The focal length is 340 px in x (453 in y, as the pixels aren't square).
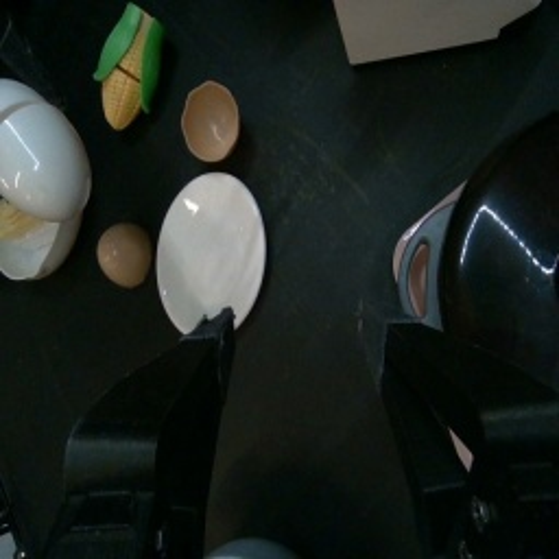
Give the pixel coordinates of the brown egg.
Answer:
(123, 256)

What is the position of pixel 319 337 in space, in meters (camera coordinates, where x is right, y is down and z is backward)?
(0.028, 0.030, -0.241)

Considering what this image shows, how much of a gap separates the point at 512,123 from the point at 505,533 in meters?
0.203

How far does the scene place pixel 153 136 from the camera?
1.053 feet

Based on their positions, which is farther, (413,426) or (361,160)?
(361,160)

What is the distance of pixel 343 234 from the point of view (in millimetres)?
241

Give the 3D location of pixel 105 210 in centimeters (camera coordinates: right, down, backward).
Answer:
(-17.2, -5.2, -33.9)

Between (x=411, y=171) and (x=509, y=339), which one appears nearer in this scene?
(x=509, y=339)

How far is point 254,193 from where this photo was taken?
27.2 cm

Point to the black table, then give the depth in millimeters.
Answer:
(328, 175), 249 millimeters

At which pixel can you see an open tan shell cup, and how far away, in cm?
[210,121], 26.7 cm

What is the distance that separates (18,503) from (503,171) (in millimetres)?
480

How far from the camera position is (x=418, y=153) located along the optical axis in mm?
226

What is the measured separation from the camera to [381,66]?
9.48 inches

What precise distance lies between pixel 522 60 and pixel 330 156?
0.123 m

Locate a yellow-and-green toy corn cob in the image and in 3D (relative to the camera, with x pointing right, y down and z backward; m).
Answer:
(127,62), at (-0.128, -0.138, -0.287)

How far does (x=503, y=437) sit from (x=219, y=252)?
22.8 cm

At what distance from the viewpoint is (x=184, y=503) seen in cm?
10.0

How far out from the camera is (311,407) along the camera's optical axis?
23.9cm

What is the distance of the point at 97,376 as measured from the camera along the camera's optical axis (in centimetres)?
32.8

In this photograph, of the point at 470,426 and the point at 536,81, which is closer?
the point at 470,426
